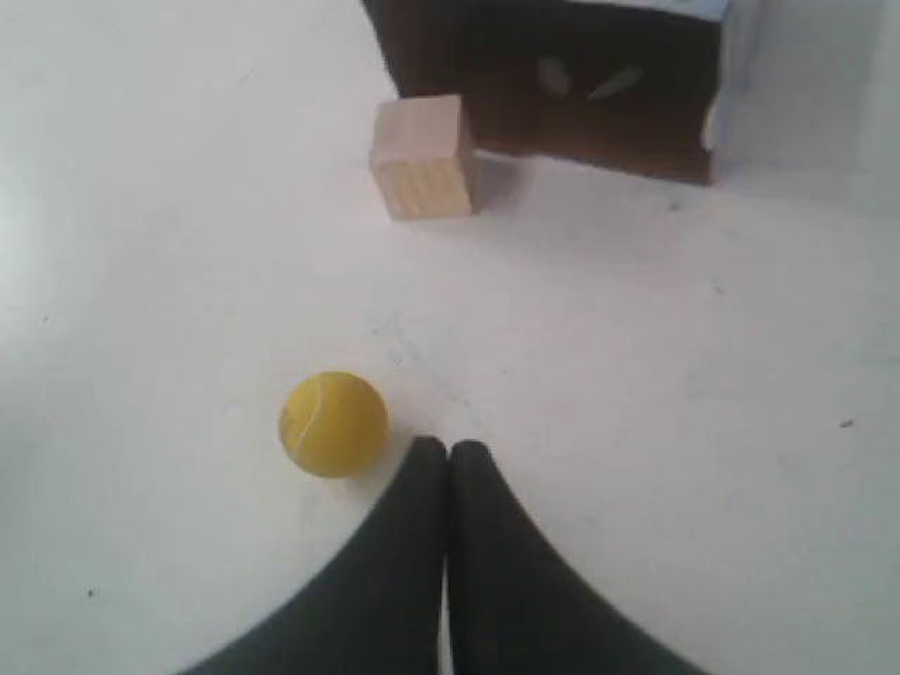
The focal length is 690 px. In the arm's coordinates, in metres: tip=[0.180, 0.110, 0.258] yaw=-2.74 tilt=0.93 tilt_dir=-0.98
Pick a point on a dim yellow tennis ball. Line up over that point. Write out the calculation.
Dim yellow tennis ball: pixel (332, 425)
Spot straight below the gripper: (562, 646)
Error right in the picture ≈ -0.105 m
Error up in the picture ≈ 0.098 m
Picture right, in the arm's axes = (cos(yaw), sin(yaw)) = (cos(-2.74), sin(-2.74)) = (-0.920, -0.391)
Picture up, in the arm's axes = (-sin(yaw), cos(yaw)) = (0.391, -0.920)
Move = error right · picture right + error up · picture up = -0.105 · (-0.920, -0.391) + 0.098 · (0.391, -0.920) = (0.135, -0.049) m
Target = tip + move = (0.180, 0.110) + (0.135, -0.049) = (0.315, 0.061) m
Length of the move = √(0.135² + (-0.049)²) = 0.144 m
Lined up before moving (within 0.02 m)? 0.144 ≥ 0.02, so no
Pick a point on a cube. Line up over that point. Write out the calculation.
Cube: pixel (423, 158)
Spot straight below the gripper: (562, 646)
Error right in the picture ≈ -0.063 m
Error up in the picture ≈ 0.277 m
Picture right, in the arm's axes = (cos(yaw), sin(yaw)) = (cos(-2.74), sin(-2.74)) = (-0.920, -0.391)
Picture up, in the arm's axes = (-sin(yaw), cos(yaw)) = (0.391, -0.920)
Move = error right · picture right + error up · picture up = -0.063 · (-0.920, -0.391) + 0.277 · (0.391, -0.920) = (0.166, -0.230) m
Target = tip + move = (0.180, 0.110) + (0.166, -0.230) = (0.346, -0.120) m
Length of the move = √(0.166² + (-0.230)²) = 0.284 m
Lined up before moving (within 0.02 m)? 0.284 ≥ 0.02, so no
